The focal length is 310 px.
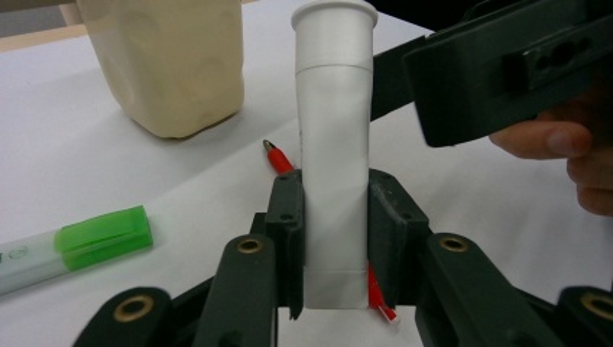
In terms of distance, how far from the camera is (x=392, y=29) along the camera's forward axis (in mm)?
454

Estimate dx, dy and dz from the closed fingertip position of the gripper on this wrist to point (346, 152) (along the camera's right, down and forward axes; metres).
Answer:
(0.000, -0.013, -0.034)

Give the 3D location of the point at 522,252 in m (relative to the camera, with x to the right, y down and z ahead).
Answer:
(0.136, 0.049, 0.196)

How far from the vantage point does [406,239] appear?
0.069 m

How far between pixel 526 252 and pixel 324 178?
0.603 feet

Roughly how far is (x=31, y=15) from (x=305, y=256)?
6.994 ft

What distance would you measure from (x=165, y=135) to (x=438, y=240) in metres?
0.211

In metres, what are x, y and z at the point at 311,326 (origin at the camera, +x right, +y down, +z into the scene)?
(0.002, 0.074, 0.153)

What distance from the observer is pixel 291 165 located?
0.218 metres

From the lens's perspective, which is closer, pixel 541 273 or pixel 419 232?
pixel 419 232

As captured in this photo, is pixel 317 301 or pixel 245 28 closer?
pixel 317 301

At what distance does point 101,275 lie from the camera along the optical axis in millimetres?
161

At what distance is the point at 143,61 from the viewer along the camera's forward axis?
18.5 cm

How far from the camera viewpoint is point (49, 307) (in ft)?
0.484

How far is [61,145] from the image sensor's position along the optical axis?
22.7 cm

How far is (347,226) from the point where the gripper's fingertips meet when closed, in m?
0.032

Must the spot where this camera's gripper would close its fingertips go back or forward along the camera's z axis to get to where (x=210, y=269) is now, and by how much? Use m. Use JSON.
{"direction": "forward", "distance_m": 0.055}

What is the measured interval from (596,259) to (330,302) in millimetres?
209

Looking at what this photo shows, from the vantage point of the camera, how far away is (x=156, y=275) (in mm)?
164

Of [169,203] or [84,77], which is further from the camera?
[84,77]

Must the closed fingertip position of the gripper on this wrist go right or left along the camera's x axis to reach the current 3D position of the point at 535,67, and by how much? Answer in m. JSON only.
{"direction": "right", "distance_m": 0.042}

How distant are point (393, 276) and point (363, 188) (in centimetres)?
2.3

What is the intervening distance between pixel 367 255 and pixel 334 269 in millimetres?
11

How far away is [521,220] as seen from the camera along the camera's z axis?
0.707 feet

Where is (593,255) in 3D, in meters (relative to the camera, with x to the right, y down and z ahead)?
(0.184, 0.052, 0.199)

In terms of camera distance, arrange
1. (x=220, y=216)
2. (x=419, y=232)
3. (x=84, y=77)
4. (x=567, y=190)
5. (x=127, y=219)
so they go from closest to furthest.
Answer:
(x=419, y=232)
(x=127, y=219)
(x=220, y=216)
(x=567, y=190)
(x=84, y=77)

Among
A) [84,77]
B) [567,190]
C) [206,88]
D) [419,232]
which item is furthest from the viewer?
[84,77]
